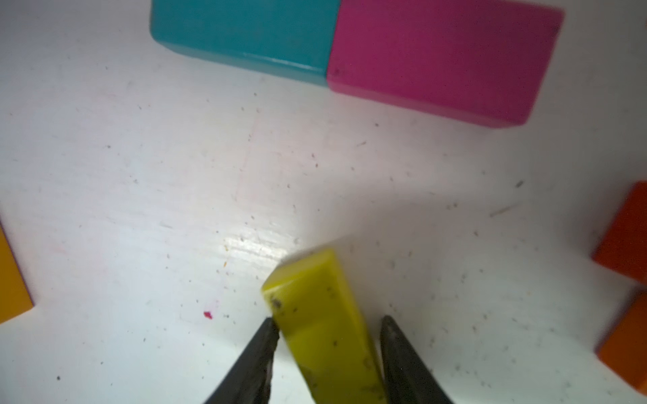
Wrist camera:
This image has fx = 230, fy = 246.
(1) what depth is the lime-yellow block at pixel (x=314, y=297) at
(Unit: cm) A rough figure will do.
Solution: 8 cm
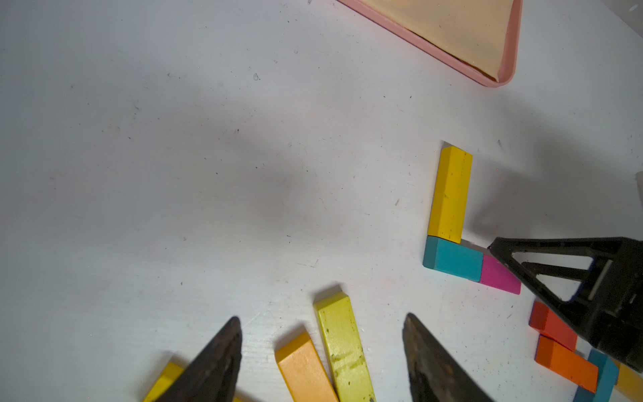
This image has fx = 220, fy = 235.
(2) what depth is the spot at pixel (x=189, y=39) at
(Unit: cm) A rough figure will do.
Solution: 18 cm
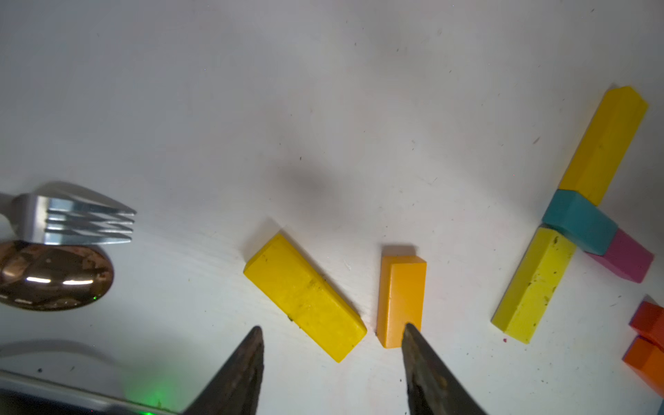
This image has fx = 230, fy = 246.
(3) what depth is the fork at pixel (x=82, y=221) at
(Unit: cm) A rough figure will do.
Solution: 13 cm
